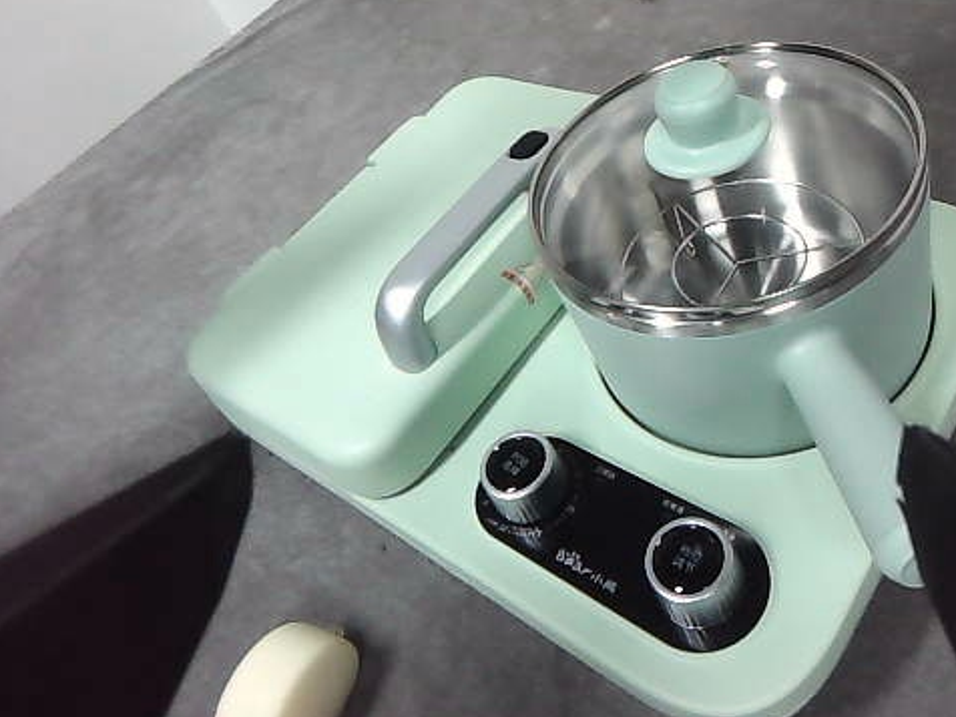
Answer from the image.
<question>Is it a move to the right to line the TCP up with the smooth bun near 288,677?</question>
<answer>no</answer>
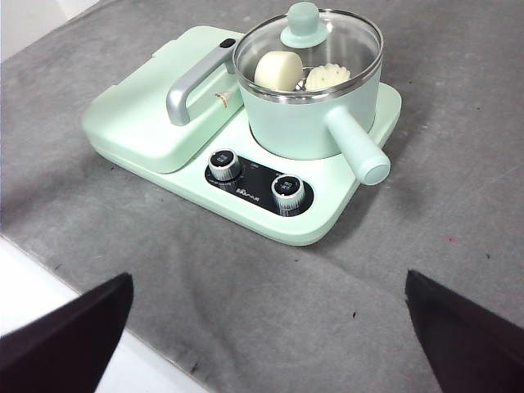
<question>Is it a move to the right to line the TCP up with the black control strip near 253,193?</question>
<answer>no</answer>
